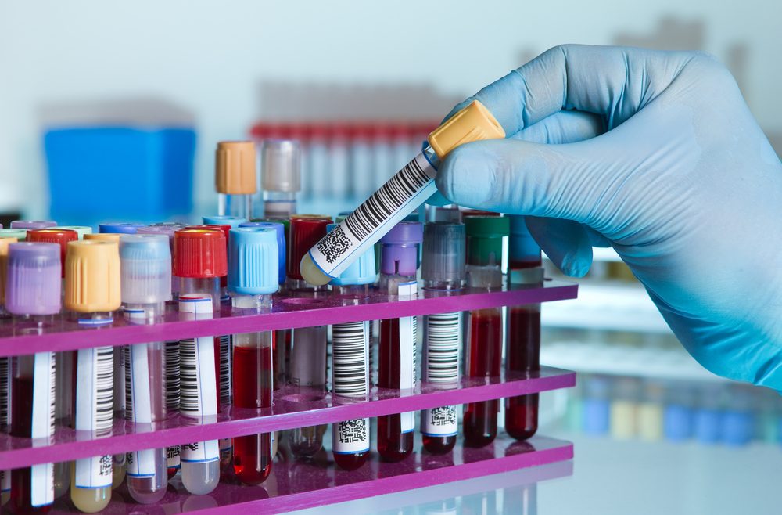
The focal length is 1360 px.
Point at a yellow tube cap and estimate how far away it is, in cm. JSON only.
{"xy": [465, 129], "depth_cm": 52.1}
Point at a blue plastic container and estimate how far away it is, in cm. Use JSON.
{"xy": [119, 174], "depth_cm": 113.6}
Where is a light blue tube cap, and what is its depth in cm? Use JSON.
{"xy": [253, 261], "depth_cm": 52.0}
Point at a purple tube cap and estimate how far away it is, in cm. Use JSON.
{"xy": [34, 279], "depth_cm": 48.0}
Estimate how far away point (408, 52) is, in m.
1.198
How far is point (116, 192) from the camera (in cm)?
113.4
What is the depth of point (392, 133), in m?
1.128
